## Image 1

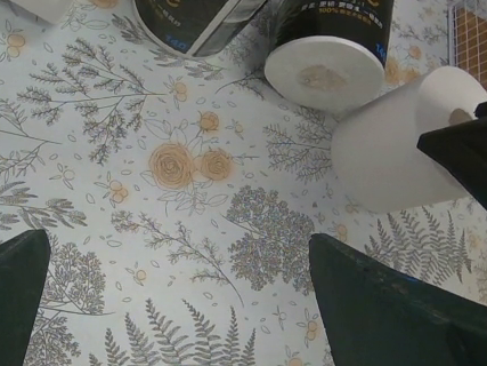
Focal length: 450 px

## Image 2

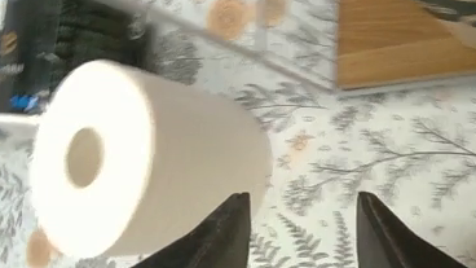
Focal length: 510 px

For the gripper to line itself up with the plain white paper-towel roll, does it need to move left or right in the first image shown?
right
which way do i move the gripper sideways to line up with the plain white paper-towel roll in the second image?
left
